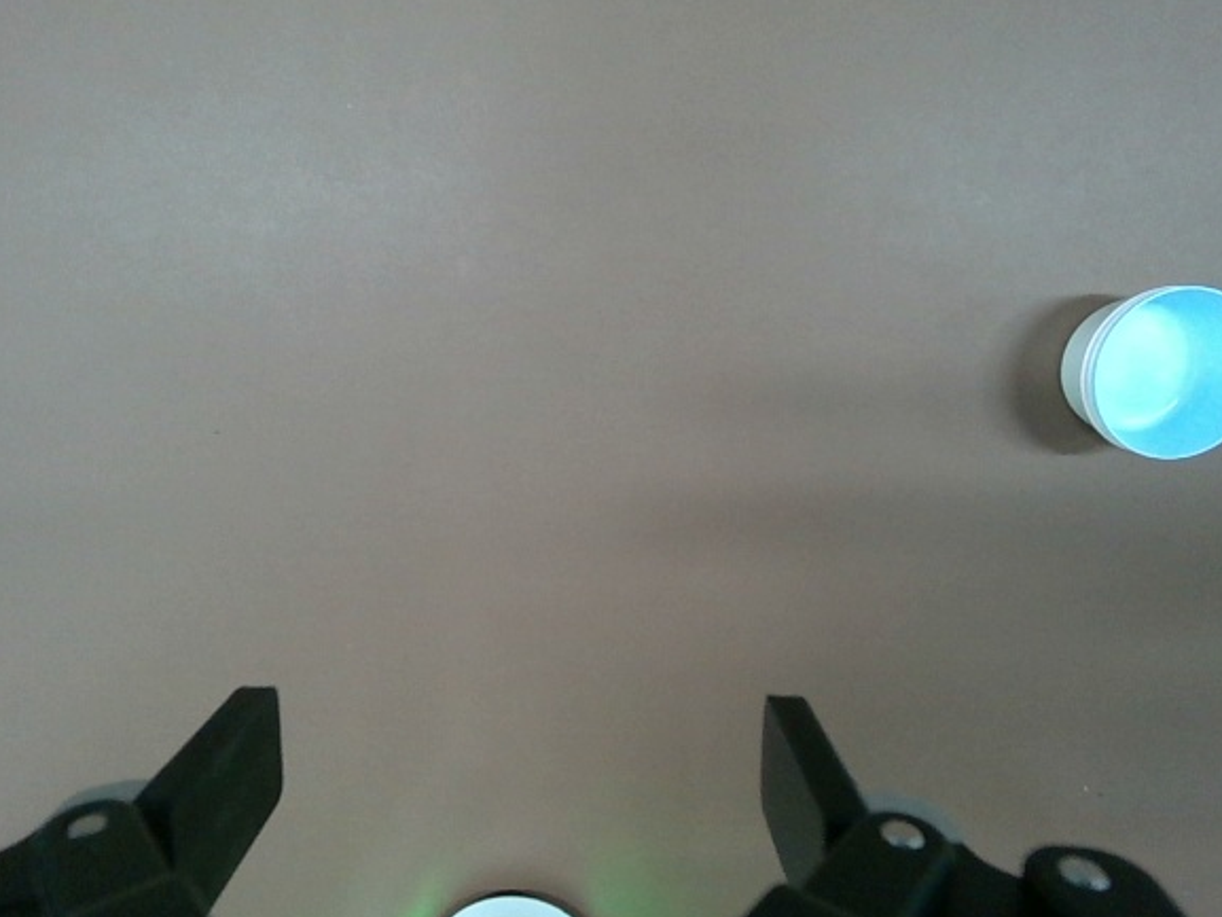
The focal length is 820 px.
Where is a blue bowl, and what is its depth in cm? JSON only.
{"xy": [1165, 373], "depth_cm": 58.4}
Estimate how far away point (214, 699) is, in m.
0.66
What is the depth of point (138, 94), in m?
0.57
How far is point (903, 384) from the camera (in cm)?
61.4
